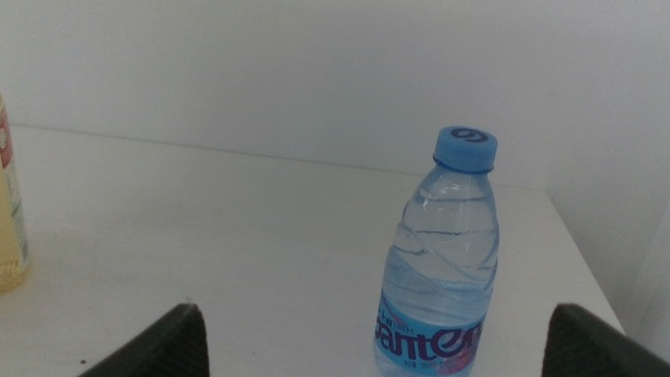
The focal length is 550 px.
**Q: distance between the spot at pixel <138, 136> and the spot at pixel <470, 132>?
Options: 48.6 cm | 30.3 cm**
48.6 cm

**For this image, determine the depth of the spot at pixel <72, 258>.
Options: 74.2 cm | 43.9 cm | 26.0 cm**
43.9 cm

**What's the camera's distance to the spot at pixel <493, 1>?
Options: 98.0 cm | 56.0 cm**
56.0 cm

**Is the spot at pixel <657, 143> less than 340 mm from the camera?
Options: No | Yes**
No

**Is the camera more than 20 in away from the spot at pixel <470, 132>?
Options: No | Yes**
No

